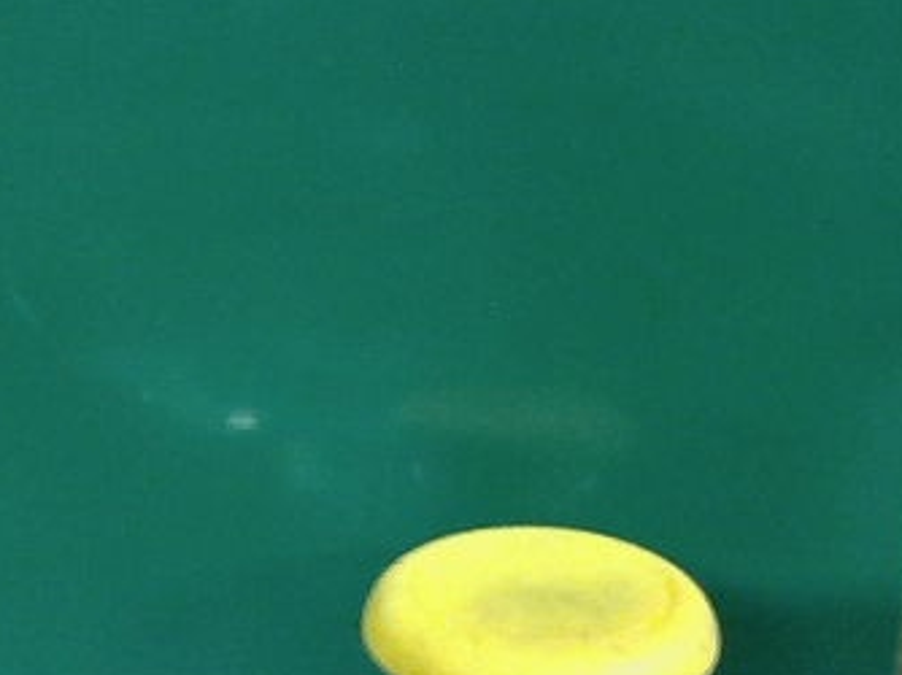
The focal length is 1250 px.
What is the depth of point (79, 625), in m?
0.17
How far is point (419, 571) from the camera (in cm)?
15.3
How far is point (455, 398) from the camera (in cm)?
16.5
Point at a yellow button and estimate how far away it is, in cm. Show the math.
Position in the image: (538, 633)
Edge pixels: (366, 614), (717, 653)
Size in pixels = sqrt((717 - 366)^2 + (653 - 614)^2) = 353 px
True size ≈ 4.1 cm
Depth = focal length * true size / size in pixels = 1250 * 4.1 / 353 = 14.5 cm
